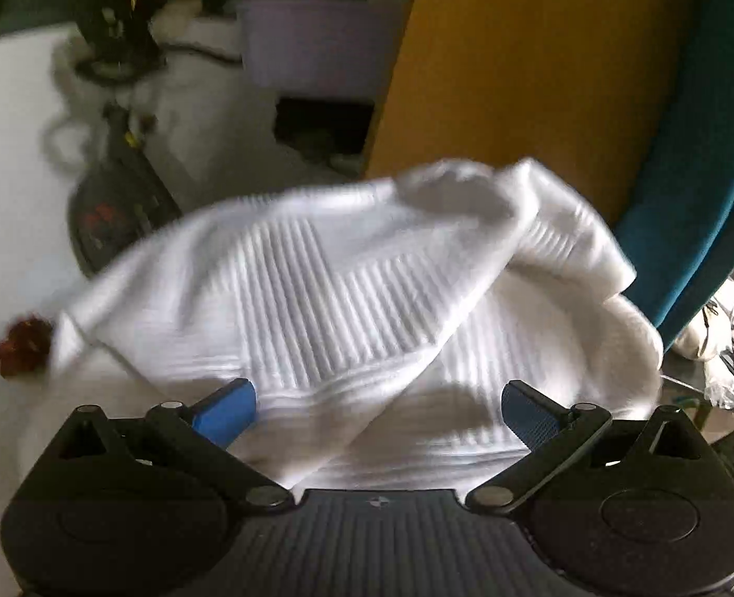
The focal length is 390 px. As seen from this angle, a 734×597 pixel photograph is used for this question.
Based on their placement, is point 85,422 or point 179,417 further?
point 179,417

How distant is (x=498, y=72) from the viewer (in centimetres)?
30.8

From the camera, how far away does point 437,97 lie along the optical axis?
343 mm

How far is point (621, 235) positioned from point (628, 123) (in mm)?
111

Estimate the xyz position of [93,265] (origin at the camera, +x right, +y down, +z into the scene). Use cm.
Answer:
(-83.8, -9.6, 97.8)

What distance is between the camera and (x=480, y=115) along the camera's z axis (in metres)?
0.339

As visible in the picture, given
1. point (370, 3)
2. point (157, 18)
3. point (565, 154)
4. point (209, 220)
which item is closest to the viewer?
point (209, 220)

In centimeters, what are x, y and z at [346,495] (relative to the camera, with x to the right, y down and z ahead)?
(-0.4, 3.5, 6.3)

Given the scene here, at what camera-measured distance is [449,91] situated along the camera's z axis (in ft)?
1.102

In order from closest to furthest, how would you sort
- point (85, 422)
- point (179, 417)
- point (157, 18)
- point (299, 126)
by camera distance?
point (85, 422) → point (179, 417) → point (299, 126) → point (157, 18)

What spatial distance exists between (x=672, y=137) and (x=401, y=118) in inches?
10.61

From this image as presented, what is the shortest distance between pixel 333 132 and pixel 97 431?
27.81 inches

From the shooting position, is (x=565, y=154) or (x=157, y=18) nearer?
(x=565, y=154)

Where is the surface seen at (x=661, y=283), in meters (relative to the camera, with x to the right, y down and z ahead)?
(0.300, -0.013, 0.314)

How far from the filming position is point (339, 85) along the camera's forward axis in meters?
0.596

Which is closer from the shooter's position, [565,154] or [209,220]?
[209,220]

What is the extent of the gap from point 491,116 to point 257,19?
447 mm

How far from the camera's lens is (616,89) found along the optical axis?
0.268m

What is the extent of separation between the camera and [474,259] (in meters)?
0.185

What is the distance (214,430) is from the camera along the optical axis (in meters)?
0.107

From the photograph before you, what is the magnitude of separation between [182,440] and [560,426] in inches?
3.87

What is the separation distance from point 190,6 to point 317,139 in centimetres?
77.8

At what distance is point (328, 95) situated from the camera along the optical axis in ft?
2.025
